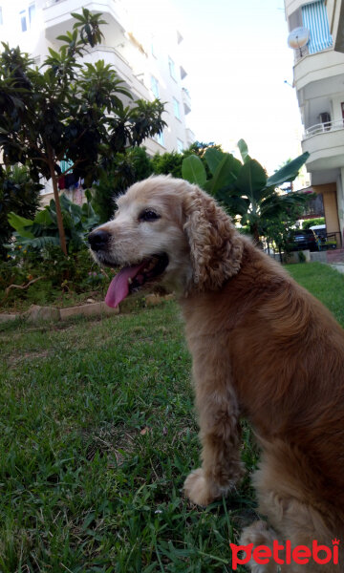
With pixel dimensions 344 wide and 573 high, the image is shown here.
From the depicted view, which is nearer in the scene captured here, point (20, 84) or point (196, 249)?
point (196, 249)

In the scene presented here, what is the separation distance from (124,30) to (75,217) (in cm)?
1756

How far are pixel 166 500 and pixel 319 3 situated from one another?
2468cm

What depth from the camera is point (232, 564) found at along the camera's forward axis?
51.4 inches

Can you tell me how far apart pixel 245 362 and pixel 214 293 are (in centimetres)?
44

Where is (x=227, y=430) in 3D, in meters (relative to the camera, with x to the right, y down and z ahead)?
(0.27, 0.70, 1.70)

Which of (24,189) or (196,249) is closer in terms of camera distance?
(196,249)

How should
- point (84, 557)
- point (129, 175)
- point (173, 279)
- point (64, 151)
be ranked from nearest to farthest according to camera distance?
point (84, 557), point (173, 279), point (64, 151), point (129, 175)

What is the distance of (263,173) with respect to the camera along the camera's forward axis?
24.8 feet

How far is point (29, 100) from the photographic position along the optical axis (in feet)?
20.7

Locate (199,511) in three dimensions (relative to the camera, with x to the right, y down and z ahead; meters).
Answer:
(0.13, 1.06, 1.66)

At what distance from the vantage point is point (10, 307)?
7.09m

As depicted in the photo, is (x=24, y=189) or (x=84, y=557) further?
(x=24, y=189)

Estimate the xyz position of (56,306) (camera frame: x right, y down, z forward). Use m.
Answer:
(-2.15, 0.37, 6.54)

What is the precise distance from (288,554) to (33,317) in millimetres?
5706

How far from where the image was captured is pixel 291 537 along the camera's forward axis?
123 cm

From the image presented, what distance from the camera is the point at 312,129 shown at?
21.8 meters

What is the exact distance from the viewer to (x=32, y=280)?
22.6 feet

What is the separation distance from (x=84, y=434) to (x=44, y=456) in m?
0.31

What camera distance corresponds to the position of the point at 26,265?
26.5ft

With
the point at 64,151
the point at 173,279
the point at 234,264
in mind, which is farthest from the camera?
the point at 64,151

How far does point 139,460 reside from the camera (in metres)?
1.94

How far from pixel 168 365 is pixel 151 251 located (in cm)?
159
